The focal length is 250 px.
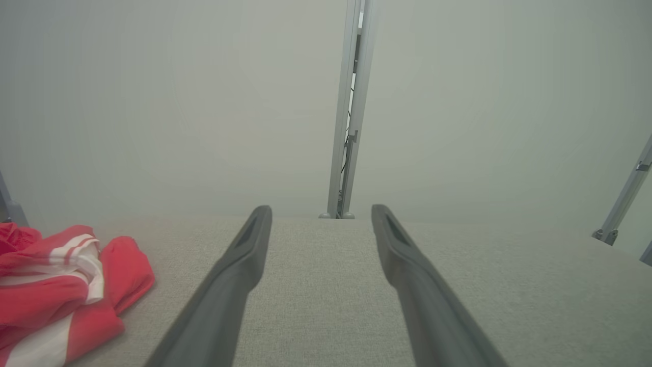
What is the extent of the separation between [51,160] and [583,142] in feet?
5.092

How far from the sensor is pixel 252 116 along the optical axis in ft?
2.133

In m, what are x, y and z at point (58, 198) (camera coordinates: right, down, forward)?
(-0.779, 0.013, 0.693)

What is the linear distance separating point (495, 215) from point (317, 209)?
595mm

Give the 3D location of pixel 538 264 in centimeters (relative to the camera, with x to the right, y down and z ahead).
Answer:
(33.6, 11.1, 38.3)

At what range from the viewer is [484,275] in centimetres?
34.3

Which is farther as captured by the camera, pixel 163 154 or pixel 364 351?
pixel 163 154

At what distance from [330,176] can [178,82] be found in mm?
453

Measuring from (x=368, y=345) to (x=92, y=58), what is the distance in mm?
824

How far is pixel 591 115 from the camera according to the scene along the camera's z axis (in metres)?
0.702

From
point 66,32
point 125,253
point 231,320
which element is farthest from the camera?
point 66,32

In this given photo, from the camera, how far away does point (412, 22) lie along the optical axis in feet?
1.963

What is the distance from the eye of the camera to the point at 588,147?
0.740 meters

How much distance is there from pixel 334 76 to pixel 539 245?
1.869 feet

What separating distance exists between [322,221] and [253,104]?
37.2 cm

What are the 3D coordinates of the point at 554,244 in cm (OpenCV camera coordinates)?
(43.5, 9.7, 46.0)

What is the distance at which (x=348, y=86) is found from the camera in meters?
0.644

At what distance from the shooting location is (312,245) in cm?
38.5

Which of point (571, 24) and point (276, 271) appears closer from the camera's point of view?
point (276, 271)

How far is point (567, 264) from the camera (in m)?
0.392

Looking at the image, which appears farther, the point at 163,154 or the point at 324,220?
the point at 163,154

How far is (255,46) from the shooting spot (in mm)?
589

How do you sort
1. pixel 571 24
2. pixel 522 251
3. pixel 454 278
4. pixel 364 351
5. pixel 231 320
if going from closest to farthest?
pixel 231 320, pixel 364 351, pixel 454 278, pixel 522 251, pixel 571 24
